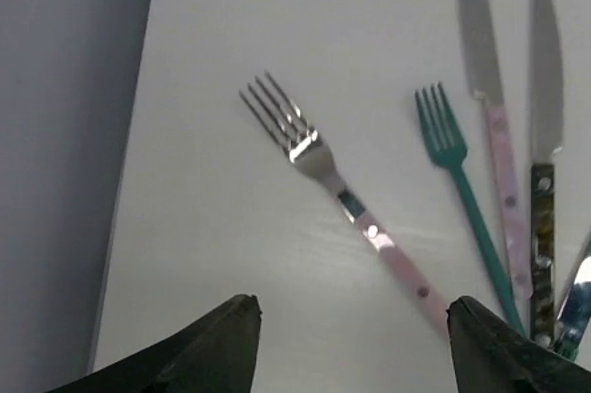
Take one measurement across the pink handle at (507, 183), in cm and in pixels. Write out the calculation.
Actual size ≈ 11.6 cm
Opposite edges: (495, 106), (526, 297)
Size in the image = √((526 − 495)² + (297 − 106)²) = 193 px
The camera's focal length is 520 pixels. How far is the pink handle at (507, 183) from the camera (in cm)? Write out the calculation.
Depth = focal length × actual size / size in the image = 520 × 11.6 / 193 = 31.3 cm
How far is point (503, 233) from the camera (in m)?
0.31
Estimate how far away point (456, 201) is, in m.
0.32
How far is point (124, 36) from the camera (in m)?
0.33
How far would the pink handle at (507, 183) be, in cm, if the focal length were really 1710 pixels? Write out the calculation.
Depth = focal length × actual size / size in the image = 1710 × 11.6 / 193 = 102.8 cm
